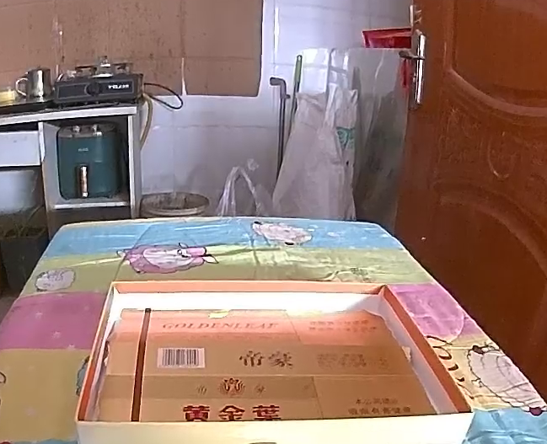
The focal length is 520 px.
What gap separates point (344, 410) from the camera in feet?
1.32

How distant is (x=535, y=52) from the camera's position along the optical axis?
0.80 metres

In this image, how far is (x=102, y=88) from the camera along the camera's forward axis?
1.71 m

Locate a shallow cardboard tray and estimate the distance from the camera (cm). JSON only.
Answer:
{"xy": [275, 435], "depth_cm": 34.0}

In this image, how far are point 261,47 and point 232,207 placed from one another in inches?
40.63

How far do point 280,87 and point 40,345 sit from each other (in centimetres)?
201.4

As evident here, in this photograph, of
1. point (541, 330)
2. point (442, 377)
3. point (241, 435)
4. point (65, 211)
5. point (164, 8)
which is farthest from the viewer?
point (164, 8)

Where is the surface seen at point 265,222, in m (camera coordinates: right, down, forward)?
(-0.014, 0.000, 0.867)

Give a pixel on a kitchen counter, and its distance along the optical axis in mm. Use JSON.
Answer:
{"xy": [19, 116], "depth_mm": 1661}

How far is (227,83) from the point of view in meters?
2.30

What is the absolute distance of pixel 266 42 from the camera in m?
2.28

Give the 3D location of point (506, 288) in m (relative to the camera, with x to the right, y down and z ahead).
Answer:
(0.438, 0.099, 0.900)

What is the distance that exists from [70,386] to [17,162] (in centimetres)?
158.3

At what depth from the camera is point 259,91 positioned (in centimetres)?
233.4

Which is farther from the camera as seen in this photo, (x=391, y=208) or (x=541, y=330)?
(x=391, y=208)

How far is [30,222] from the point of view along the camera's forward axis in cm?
198.9

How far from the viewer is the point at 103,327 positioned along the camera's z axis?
454 millimetres

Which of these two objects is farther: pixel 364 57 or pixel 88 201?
pixel 364 57

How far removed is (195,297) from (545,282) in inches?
23.60
